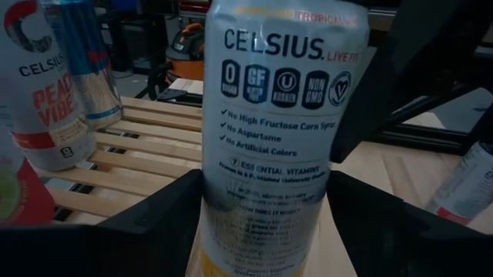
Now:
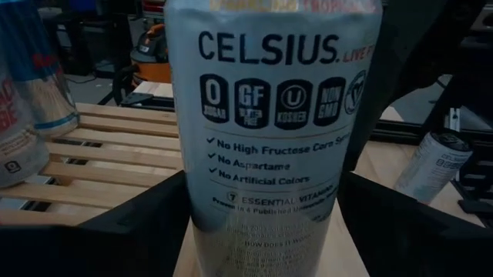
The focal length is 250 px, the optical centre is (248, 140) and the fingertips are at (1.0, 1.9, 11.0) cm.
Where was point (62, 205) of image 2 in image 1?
[103, 189]
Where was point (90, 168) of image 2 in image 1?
[128, 158]
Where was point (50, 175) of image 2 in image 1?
[95, 161]
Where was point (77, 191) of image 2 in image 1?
[116, 177]
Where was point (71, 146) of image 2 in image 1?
[114, 136]
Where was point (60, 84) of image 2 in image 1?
[108, 78]
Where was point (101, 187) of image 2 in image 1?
[137, 175]
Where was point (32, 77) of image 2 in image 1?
[86, 71]
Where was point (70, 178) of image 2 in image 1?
[111, 165]
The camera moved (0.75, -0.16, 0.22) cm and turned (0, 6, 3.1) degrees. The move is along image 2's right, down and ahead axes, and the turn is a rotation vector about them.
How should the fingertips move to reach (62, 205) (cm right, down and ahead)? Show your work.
Match in image 1: (103, 189)
Lens distortion: small, but there's too little parallax to triangulate reliably
Estimated depth ≈ 20.6 cm
Right of the camera ≈ -15.5 cm
Down from the camera ≈ 5.4 cm
From the fingertips = (right, down, depth) - fingertips = (-15.5, 5.4, 20.6) - (1.0, 1.9, 11.0) = (-16.5, 3.5, 9.6) cm
Is that point where the fingertips would close? no
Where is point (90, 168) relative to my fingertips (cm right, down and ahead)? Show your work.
Match in image 1: (128, 158)
Lens distortion: small
With the camera's turn undone = (128, 158) rotated by (0, -6, -3.1) degrees = (95, 167)
Parallax in x = 95 - 90 = 5 px, too small to triangulate
Estimated depth ≈ 23.5 cm
Right of the camera ≈ -15.0 cm
Down from the camera ≈ 2.7 cm
From the fingertips = (right, down, depth) - fingertips = (-15.0, 2.7, 23.5) - (1.0, 1.9, 11.0) = (-16.0, 0.8, 12.5) cm
Is that point where the fingertips would close? no
